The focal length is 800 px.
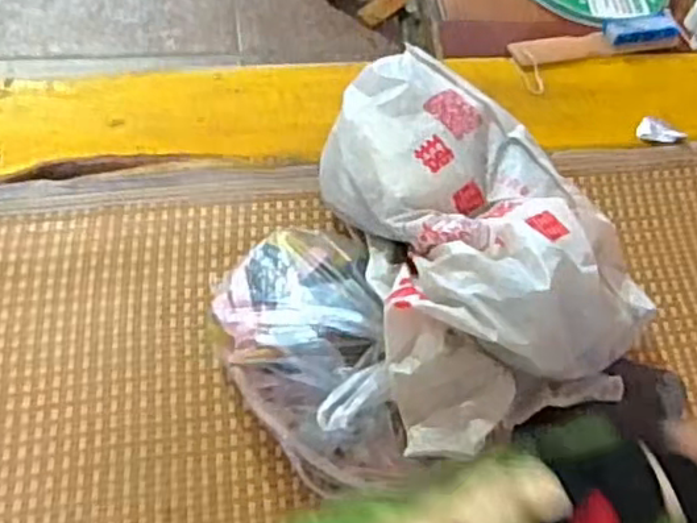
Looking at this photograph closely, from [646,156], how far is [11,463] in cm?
69.1

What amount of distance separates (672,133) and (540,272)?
0.356 m

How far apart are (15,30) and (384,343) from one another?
1444mm

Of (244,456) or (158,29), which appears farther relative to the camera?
(158,29)

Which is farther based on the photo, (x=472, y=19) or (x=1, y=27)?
(x=1, y=27)

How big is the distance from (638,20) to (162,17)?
1177mm

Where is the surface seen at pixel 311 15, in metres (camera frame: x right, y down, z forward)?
(-0.088, -0.586, 1.906)

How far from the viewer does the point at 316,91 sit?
85.7 cm

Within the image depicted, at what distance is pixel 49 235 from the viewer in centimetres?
76.8

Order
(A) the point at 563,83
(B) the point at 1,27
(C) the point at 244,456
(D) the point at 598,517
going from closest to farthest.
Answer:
(D) the point at 598,517
(C) the point at 244,456
(A) the point at 563,83
(B) the point at 1,27

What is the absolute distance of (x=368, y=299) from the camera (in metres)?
0.683

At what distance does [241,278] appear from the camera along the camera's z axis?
2.338 ft

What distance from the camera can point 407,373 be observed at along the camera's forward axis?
2.038ft

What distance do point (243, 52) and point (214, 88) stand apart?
1032mm

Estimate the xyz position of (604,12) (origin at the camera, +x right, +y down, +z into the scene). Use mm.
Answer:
(322, -314, 1003)

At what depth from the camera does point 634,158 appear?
2.822 feet

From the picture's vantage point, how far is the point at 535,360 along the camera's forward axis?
2.069 feet

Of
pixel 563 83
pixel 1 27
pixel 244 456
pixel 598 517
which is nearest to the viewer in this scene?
pixel 598 517

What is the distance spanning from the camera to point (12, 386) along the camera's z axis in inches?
27.53

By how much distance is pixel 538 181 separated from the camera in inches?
28.64

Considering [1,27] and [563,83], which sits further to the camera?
[1,27]

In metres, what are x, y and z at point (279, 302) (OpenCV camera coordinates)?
(-0.059, 0.035, 0.690)

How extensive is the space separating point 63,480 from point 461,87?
495 millimetres
